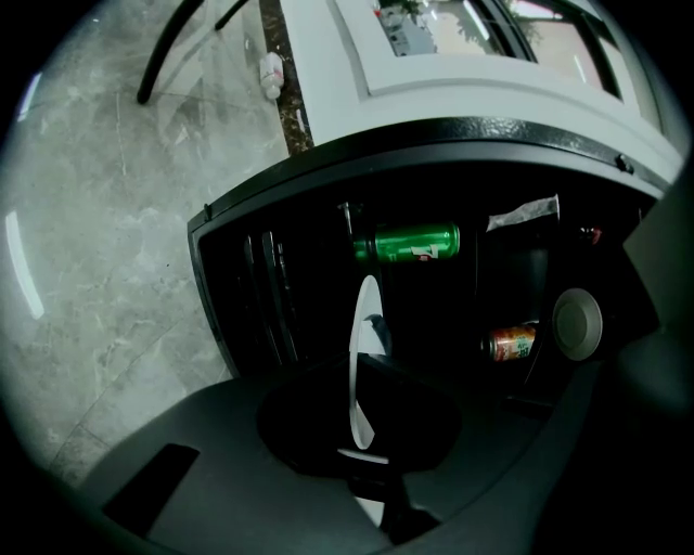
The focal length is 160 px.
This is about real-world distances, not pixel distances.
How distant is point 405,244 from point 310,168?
14.4 cm

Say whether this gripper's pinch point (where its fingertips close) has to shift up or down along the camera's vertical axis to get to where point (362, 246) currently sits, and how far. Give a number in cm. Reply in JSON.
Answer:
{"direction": "up", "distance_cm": 9.4}

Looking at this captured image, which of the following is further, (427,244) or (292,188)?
(427,244)

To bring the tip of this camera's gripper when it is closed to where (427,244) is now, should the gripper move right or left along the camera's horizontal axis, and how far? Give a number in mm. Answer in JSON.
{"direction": "right", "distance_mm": 89}

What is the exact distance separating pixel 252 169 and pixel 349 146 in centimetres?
35.0

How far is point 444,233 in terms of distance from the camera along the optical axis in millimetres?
184

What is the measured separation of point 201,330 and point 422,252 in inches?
13.80

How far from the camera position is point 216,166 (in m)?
0.226

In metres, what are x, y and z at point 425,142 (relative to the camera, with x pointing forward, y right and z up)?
(0.075, 0.044, 0.079)

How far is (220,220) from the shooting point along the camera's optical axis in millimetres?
144

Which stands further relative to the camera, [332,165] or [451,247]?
[451,247]

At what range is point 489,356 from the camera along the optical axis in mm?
220

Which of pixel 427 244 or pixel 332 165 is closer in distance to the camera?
pixel 332 165

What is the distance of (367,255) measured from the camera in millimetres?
224

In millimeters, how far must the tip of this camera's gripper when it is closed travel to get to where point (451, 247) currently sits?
168

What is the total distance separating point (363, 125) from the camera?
33.5cm

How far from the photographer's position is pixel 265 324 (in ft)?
0.756

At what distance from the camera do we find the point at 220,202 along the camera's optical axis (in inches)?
5.54

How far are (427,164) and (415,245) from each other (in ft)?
0.410

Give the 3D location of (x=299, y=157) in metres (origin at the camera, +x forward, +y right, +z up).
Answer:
(0.103, -0.037, 0.088)

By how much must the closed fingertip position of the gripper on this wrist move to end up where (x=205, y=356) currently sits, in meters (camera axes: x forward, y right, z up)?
(0.092, -0.245, -0.077)

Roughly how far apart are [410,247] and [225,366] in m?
0.361

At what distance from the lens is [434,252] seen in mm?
193

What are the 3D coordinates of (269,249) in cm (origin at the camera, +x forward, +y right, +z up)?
(18.9, -9.9, 3.3)

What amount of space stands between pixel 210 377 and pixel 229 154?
0.428 m
